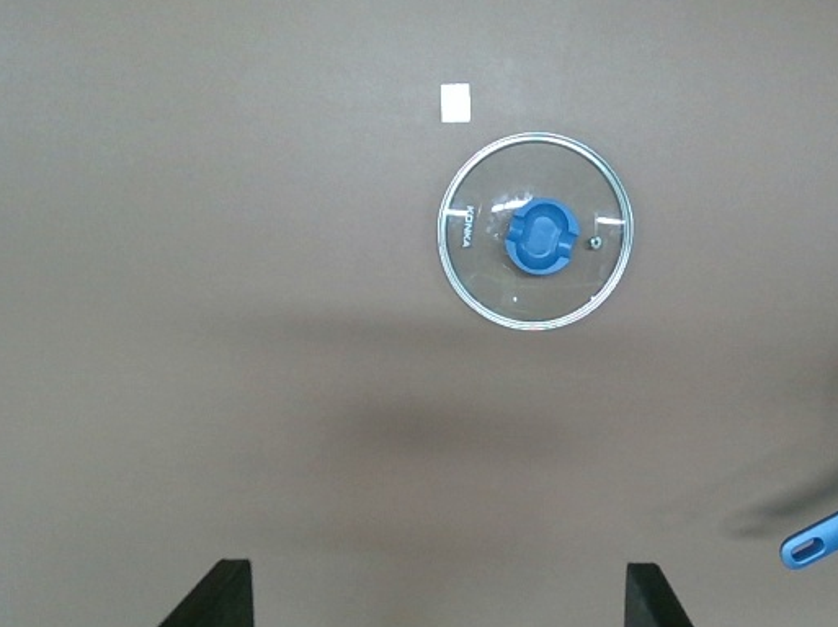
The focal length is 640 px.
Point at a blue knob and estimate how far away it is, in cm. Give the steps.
Position in the image: (544, 226)
Opposite edges: (529, 273), (553, 200)
Size in pixels = sqrt((553 - 529)^2 + (273 - 200)^2) = 77 px
True size: about 6.2 cm
Distance = focal length * true size / size in pixels = 640 * 6.2 / 77 = 51.5 cm
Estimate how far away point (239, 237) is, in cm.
55.7
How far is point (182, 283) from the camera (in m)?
0.564
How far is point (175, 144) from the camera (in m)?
0.539
